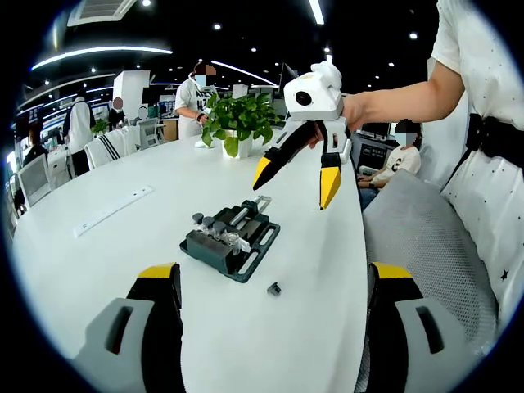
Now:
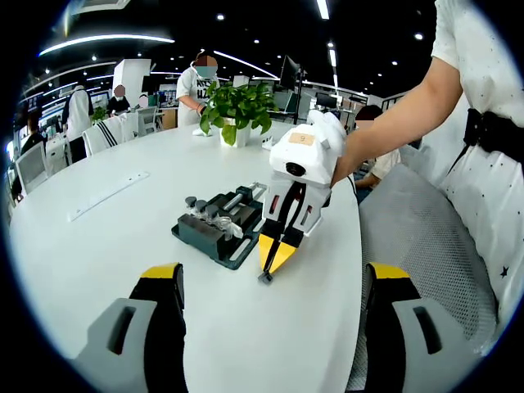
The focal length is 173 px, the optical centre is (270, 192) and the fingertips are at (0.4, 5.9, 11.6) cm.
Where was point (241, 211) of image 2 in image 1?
[248, 225]
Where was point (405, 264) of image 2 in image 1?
[408, 269]
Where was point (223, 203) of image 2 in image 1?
[230, 218]
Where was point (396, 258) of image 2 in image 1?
[400, 263]
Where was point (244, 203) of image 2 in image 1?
[250, 217]
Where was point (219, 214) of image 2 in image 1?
[226, 230]
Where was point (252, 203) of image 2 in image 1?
[258, 216]
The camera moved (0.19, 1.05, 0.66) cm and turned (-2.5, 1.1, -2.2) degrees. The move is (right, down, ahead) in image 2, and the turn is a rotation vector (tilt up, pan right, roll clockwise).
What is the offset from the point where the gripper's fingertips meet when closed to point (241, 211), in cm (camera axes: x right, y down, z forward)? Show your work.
Match in image 1: (248, 225)
Lens distortion: small
Without the rotation = (248, 225) rotated by (2.5, -1.1, 2.2) degrees = (244, 216)
Shift in y = 216 − 211 = 5 px, too small to triangulate
Depth ≈ 30.2 cm
Right of the camera = (x − centre x) × depth / focal length = (241 − 270) × 30.2 / 173 = -5.1 cm
Down from the camera = (y − centre y) × depth / focal length = (211 − 192) × 30.2 / 173 = 3.3 cm
From the fingertips = (right, down, depth) − fingertips = (-5.1, 3.3, 30.2) − (0.4, 5.9, 11.6) = (-5.5, -2.6, 18.6) cm
Between the fingers? no
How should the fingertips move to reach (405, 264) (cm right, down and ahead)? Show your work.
Match in image 1: (408, 269)
Lens distortion: too large to triangulate
Depth ≈ 20.3 cm
Right of the camera ≈ 22.4 cm
Down from the camera ≈ 11.9 cm
From the fingertips = (right, down, depth) − fingertips = (22.4, 11.9, 20.3) − (0.4, 5.9, 11.6) = (22.0, 6.0, 8.7) cm
Between the fingers? no
